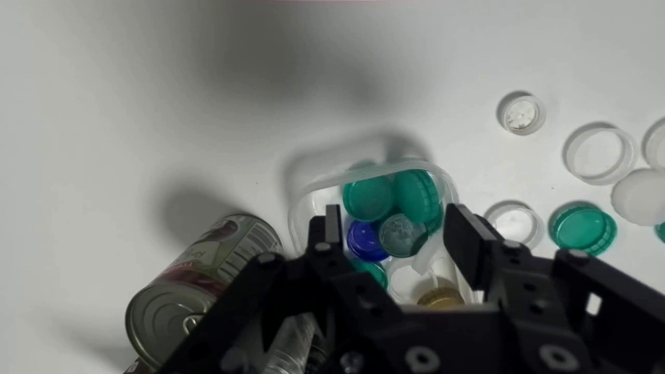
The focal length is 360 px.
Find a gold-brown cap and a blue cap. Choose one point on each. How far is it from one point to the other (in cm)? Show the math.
Gold-brown cap: at (440, 296), depth ~ 28.4 cm
Blue cap: at (365, 240), depth ~ 28.3 cm
Difference in the image plane ~ 7.5 cm
Depth difference = 28.4 - 28.3 = 0.1 cm
Straight-line distance = sqrt(difference in the image plane**2 + depth difference**2) = sqrt(7.5**2 + 0.1**2) = 7.5 cm
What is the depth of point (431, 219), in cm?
24.9
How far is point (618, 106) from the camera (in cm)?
24.2
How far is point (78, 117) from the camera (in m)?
0.299
